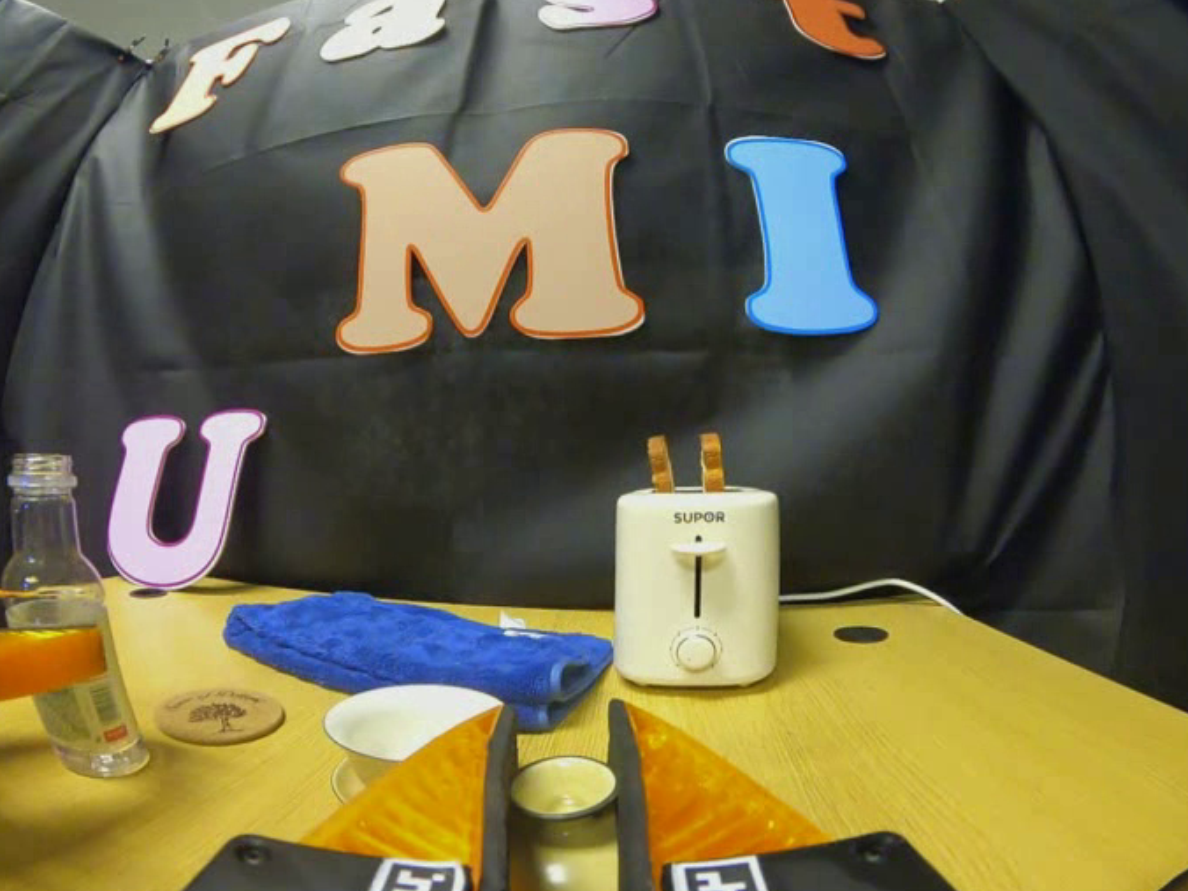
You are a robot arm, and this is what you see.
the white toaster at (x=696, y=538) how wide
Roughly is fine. 12 centimetres
